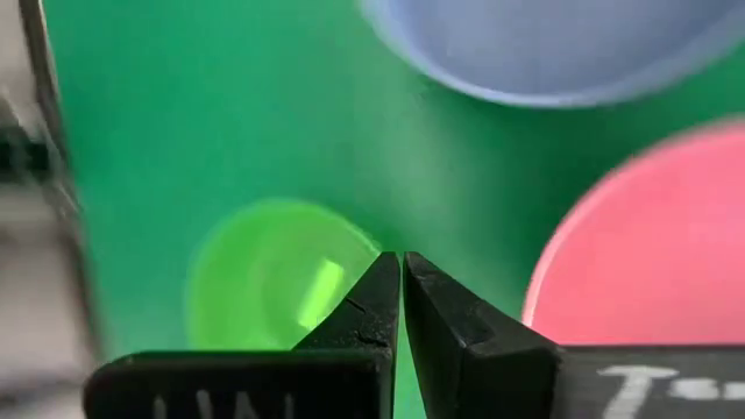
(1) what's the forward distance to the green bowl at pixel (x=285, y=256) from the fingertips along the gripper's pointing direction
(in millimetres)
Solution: around 120 millimetres
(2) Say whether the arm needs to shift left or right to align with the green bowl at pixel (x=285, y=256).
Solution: left
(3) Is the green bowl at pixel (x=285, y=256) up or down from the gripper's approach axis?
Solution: down
